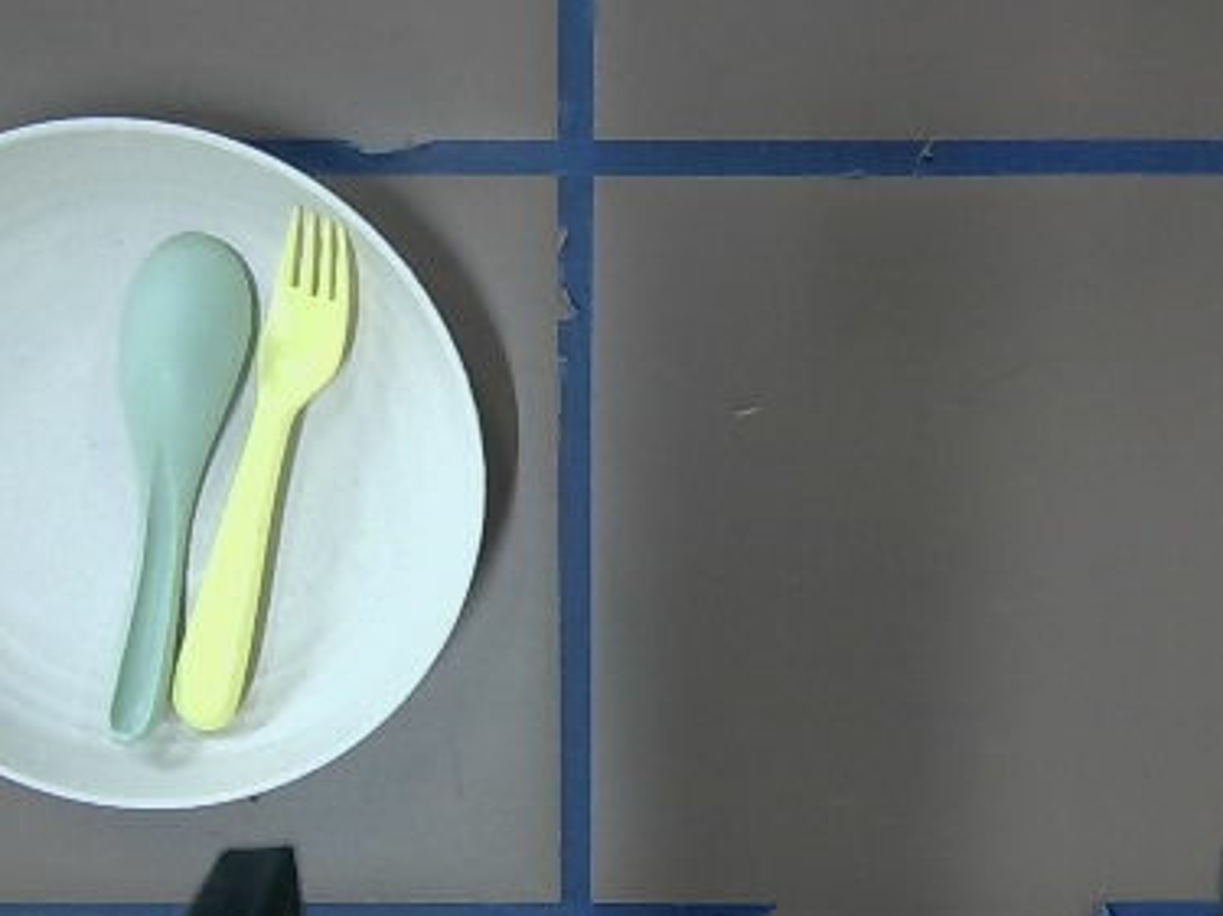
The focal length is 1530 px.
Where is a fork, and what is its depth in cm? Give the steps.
Pixel: (269, 519)
Edge pixels: (200, 731), (335, 224)
Apparent size = √((335 - 200)² + (731 - 224)²) = 525 px
Actual size ≈ 15.5 cm
Depth = focal length · actual size / apparent size = 1530 · 15.5 / 525 = 45.2 cm
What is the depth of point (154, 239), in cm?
43.6
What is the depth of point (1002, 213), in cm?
43.6
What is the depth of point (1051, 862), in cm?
48.3
